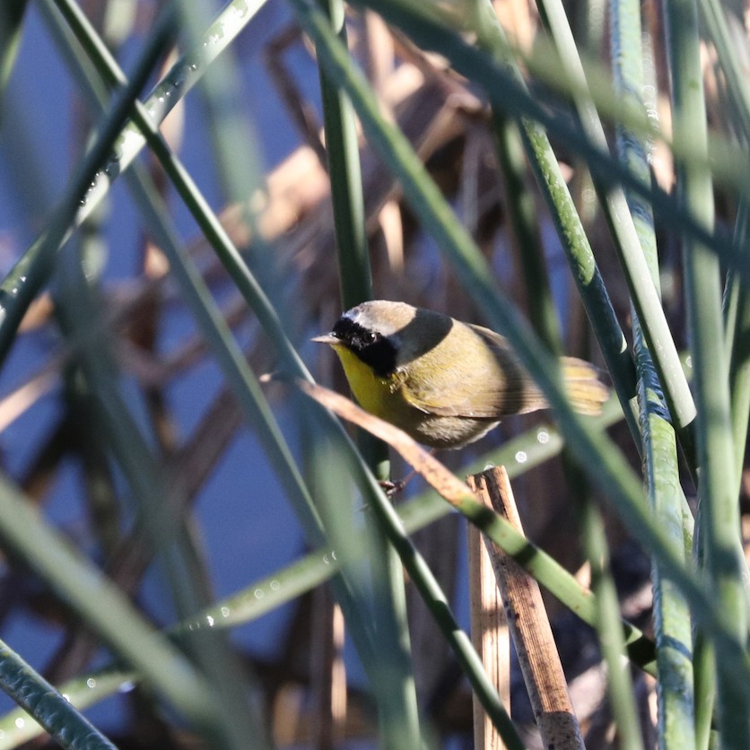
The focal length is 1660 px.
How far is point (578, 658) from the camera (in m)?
0.565
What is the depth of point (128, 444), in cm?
33.1
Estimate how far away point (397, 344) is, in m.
0.620
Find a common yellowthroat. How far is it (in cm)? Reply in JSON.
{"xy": [443, 372], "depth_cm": 63.9}
